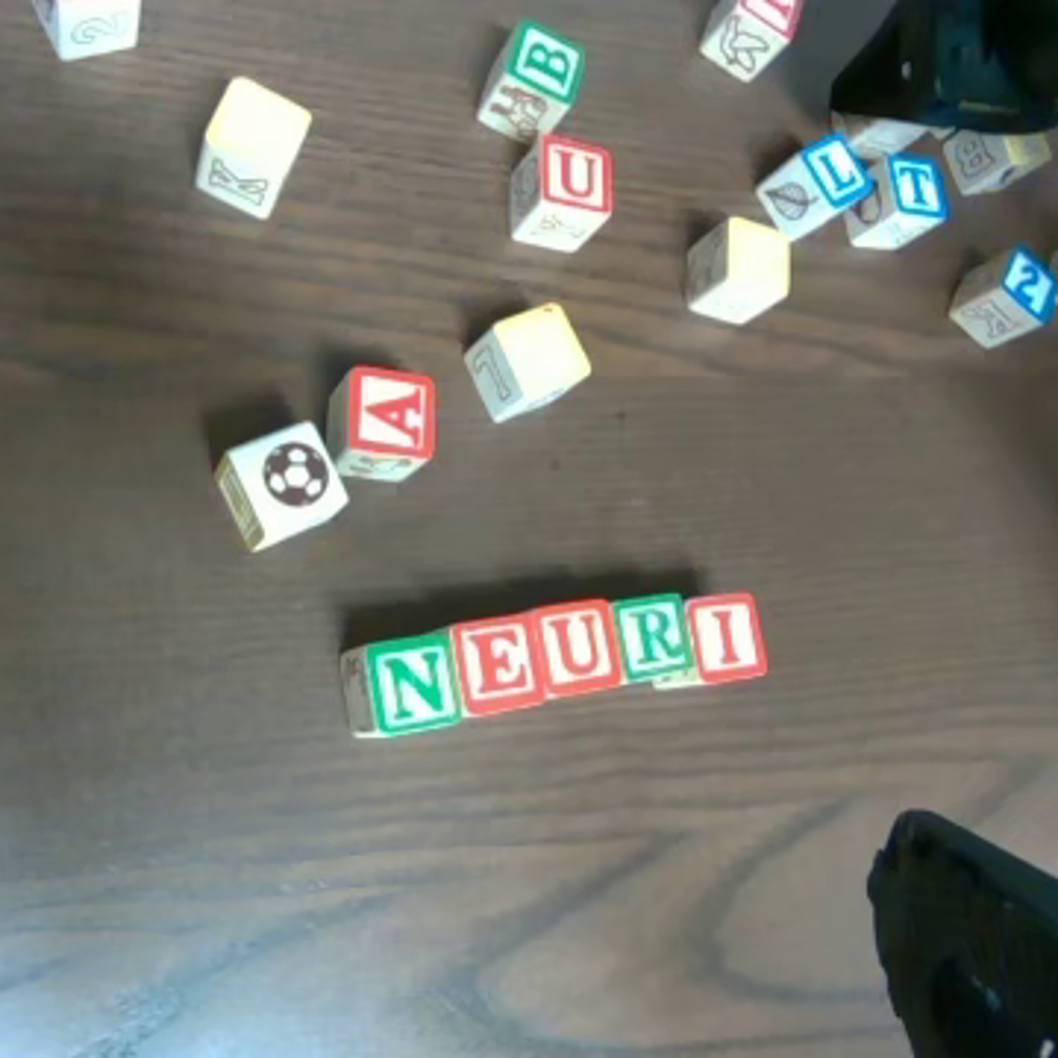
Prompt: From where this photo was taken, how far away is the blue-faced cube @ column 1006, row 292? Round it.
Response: Approximately 43 cm.

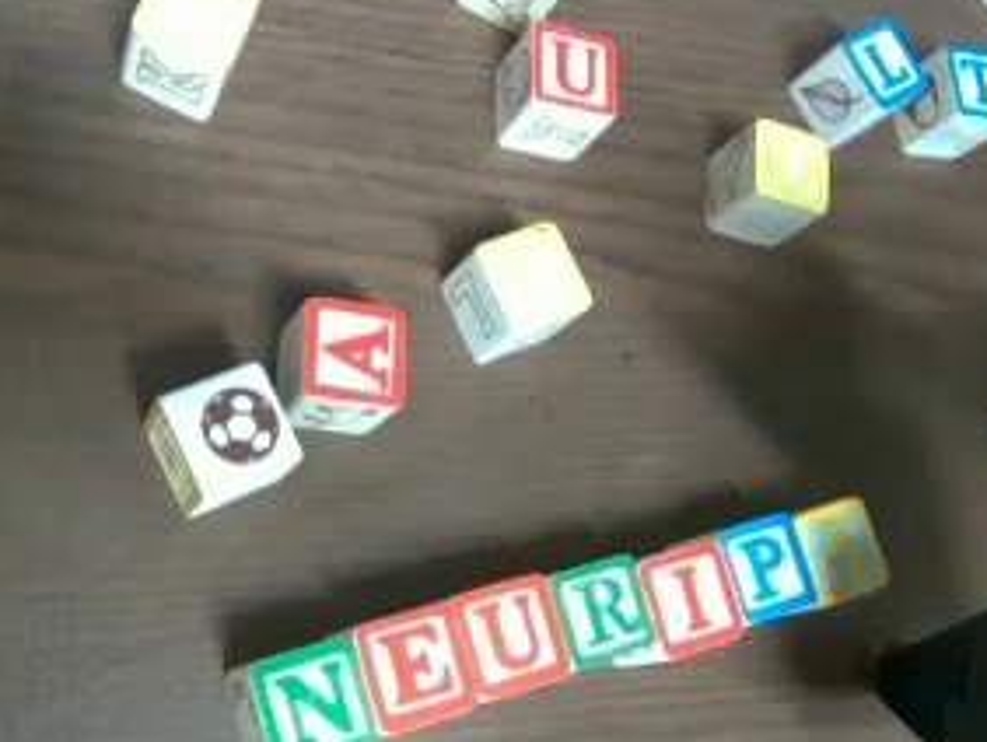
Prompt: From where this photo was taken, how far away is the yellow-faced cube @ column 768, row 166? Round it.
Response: Approximately 38 cm.

